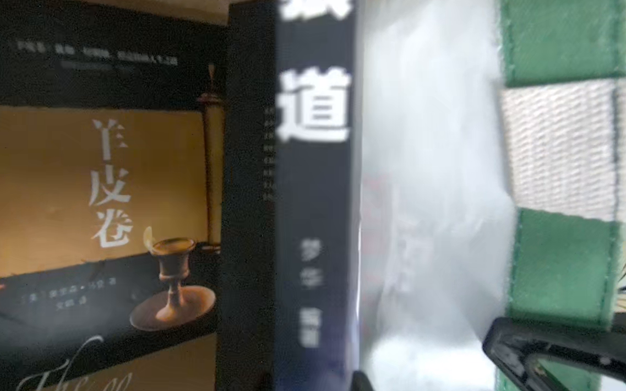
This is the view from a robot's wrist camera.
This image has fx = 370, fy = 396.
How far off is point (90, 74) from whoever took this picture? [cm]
13.3
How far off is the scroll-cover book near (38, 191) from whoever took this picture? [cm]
12.9
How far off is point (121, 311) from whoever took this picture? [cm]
15.0
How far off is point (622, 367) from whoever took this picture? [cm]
11.6
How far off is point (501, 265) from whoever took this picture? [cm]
12.9
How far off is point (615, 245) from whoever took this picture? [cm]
10.8
